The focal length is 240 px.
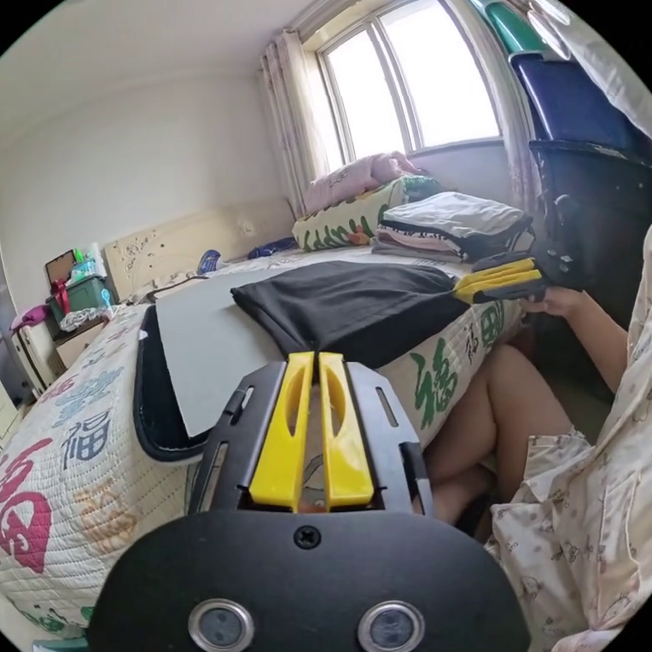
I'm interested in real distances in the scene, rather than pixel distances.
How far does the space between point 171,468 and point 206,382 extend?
103mm

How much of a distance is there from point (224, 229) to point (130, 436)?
9.573ft

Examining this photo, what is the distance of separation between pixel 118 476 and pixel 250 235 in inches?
119.19

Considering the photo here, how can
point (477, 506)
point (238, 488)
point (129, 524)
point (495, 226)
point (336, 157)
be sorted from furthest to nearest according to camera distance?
point (336, 157) > point (495, 226) > point (477, 506) > point (129, 524) > point (238, 488)

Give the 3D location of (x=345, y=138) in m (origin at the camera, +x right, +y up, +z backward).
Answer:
(0.236, 2.104, -2.250)

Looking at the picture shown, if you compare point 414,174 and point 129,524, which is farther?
point 414,174

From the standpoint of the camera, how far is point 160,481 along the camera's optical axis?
0.536 ft

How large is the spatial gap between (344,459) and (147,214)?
3.119 meters

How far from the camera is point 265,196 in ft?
9.450

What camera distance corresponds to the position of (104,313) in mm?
1523

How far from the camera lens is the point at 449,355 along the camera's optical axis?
37.6 centimetres

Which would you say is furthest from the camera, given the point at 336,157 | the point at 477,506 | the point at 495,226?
the point at 336,157

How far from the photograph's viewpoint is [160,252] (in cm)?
219.4

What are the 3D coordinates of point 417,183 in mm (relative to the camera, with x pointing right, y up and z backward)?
(527, 820, -1202)

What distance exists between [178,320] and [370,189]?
53.45 inches

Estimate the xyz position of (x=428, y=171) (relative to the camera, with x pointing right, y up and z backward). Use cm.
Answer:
(78.3, 118.0, -154.0)

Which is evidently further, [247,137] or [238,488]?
[247,137]

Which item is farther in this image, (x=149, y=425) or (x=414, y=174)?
(x=414, y=174)

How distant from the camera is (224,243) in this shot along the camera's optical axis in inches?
103.45

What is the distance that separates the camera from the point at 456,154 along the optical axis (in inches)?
52.17

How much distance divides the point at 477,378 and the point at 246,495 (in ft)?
2.087

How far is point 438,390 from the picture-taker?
34.7cm

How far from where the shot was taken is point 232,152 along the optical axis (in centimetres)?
251.6
